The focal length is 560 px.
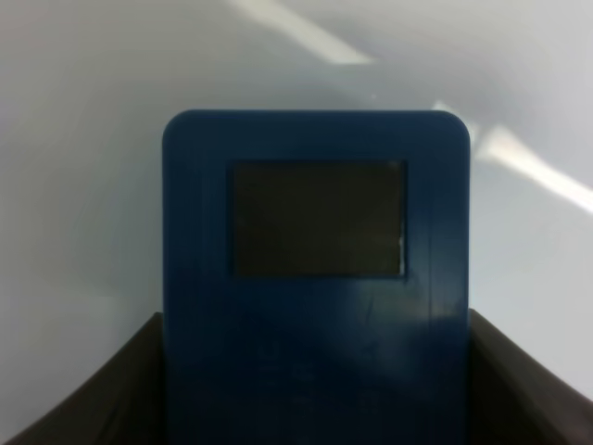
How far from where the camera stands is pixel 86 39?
12.8 cm

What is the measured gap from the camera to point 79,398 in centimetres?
8.3

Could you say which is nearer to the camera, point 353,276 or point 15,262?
point 353,276

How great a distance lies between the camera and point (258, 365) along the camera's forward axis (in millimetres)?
97

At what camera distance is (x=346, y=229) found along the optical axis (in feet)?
0.316

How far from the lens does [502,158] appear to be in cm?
13.2

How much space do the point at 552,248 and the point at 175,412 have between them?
9.5cm

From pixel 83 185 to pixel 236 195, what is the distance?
2.13 inches

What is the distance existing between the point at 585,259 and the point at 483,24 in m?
0.061

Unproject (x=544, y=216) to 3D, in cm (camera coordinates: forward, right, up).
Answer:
(13.4, 5.9, 0.2)

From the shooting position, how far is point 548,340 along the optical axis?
0.138 meters

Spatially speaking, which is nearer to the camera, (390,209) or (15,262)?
(390,209)

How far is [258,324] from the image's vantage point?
97 mm

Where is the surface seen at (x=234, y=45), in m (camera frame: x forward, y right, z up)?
(0.128, -0.014, 0.041)

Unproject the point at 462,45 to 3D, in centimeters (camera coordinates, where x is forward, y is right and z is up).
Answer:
(12.9, 3.9, 4.1)

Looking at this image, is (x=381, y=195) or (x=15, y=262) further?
(x=15, y=262)

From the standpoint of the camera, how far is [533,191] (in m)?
0.133

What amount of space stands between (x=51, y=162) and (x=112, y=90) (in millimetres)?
22

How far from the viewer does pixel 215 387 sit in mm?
98
